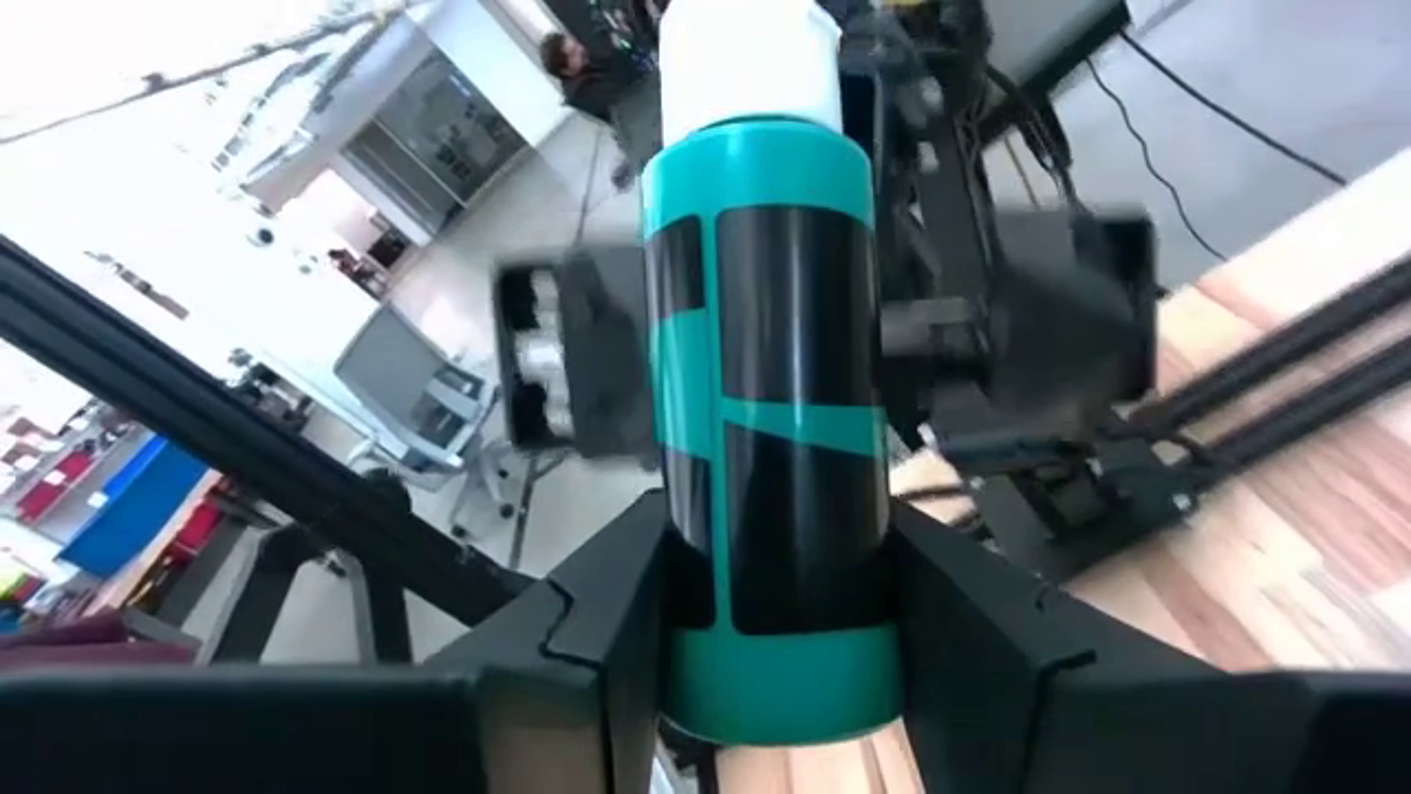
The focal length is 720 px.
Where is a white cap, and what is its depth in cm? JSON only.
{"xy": [746, 47], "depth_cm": 9.7}
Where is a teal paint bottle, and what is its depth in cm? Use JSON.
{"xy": [757, 188], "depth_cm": 9.2}
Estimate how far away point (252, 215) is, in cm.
384.5
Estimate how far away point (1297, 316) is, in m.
0.50
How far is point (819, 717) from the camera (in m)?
0.08
